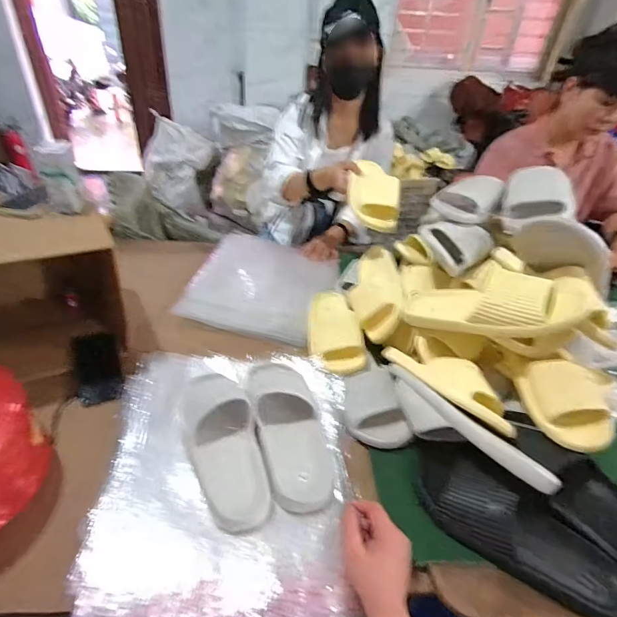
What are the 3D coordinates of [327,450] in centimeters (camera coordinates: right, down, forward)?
(2.8, 21.6, 57.1)

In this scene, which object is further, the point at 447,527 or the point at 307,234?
the point at 307,234

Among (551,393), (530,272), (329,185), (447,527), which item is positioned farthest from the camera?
(329,185)

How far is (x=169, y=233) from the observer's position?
1.502 meters

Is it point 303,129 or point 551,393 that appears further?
point 303,129

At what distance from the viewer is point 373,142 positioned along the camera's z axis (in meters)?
1.349

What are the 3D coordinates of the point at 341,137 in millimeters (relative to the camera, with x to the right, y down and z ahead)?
(102, -563, 1318)

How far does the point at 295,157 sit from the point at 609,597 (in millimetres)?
1202

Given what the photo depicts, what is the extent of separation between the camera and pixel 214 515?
478mm

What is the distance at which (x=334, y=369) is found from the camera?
0.710 metres

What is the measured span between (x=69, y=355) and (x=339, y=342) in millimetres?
535

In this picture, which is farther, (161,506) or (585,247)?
(585,247)

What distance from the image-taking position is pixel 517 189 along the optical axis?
806 millimetres

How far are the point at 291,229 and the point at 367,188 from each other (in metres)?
0.549

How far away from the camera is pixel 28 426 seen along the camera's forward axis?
483 mm

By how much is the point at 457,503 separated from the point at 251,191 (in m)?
2.303

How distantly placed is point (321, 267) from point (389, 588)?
75.9 cm

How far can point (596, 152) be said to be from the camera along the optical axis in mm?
1376

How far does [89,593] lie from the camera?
39.2cm

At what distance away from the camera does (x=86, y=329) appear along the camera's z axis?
2.472ft

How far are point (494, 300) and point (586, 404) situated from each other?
19.4 centimetres

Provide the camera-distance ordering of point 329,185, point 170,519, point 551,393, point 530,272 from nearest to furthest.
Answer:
point 170,519
point 551,393
point 530,272
point 329,185

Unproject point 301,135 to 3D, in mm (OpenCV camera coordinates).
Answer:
(-29, -550, 1261)
